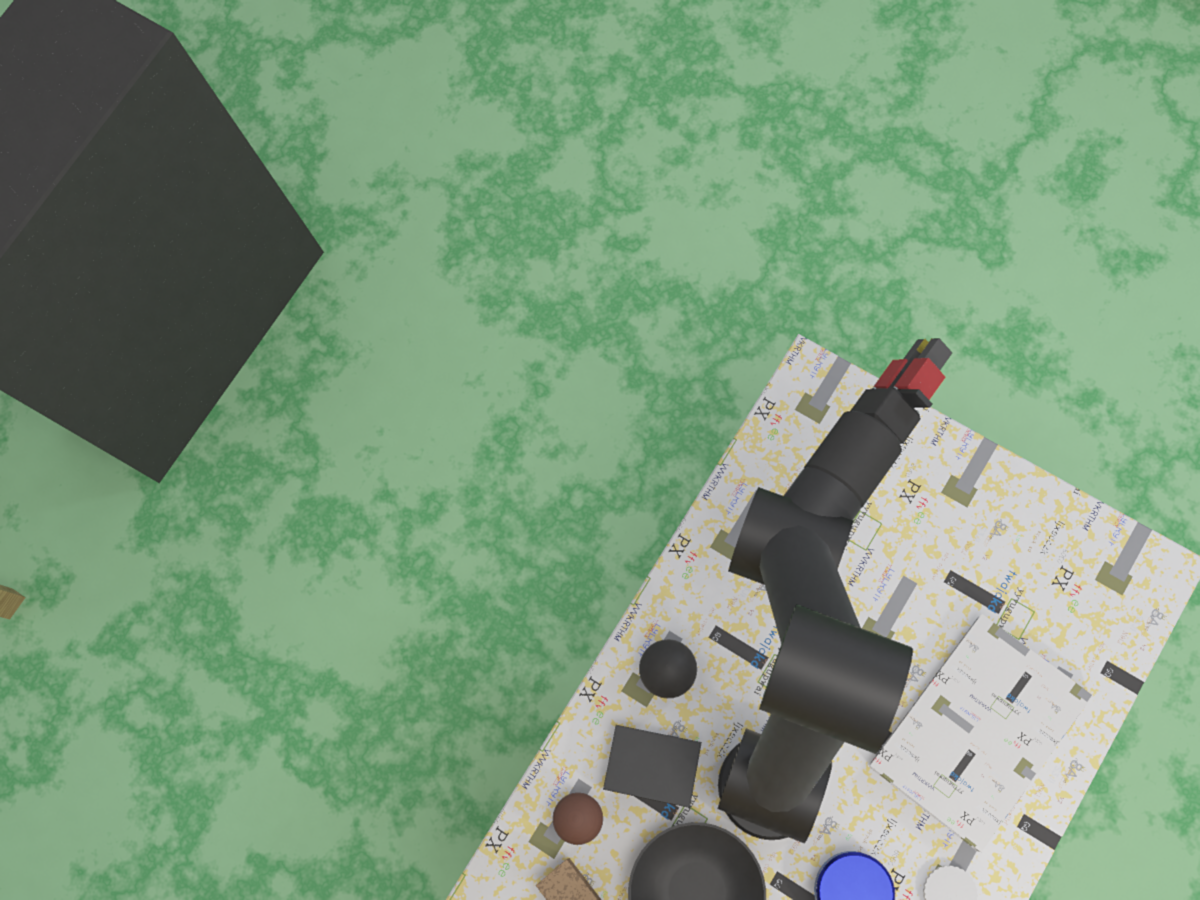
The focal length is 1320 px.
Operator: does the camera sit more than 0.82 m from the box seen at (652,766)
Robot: Yes.
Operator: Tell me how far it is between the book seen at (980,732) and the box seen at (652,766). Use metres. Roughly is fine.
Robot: 0.4 m.
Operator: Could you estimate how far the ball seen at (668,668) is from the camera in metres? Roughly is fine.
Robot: 1.5 m.
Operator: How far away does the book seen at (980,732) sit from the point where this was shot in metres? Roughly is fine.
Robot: 1.5 m.
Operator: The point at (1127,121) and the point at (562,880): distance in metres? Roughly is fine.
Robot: 1.7 m.
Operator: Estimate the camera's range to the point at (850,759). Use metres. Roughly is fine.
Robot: 1.5 m.
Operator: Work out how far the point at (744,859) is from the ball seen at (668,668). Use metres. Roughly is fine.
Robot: 0.2 m.
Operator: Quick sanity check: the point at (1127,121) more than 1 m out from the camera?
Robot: Yes.
